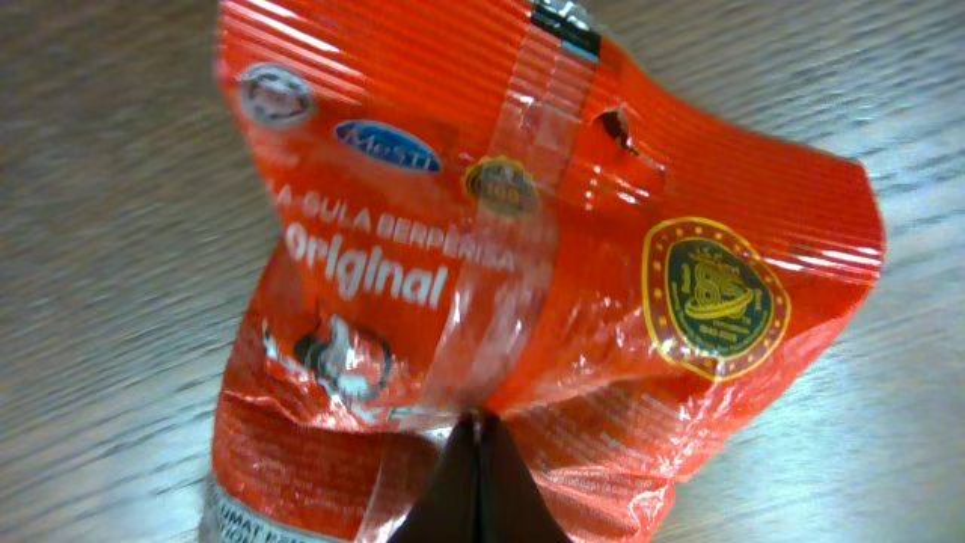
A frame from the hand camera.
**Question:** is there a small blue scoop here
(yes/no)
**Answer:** No

